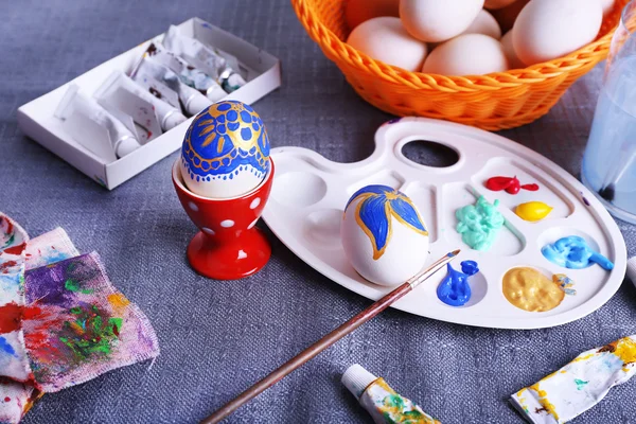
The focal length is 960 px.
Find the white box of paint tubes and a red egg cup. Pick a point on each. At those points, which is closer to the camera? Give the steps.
White box of paint tubes: pixel (166, 141), depth: about 61.7 cm
Red egg cup: pixel (226, 230), depth: about 52.9 cm
Depths: 52.9 < 61.7
Answer: red egg cup
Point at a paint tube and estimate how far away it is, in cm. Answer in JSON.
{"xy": [139, 92], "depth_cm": 64.6}
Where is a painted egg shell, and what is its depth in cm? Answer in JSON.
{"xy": [384, 235], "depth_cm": 50.8}
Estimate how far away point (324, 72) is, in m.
0.715
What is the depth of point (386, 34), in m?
0.625
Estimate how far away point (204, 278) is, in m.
0.555
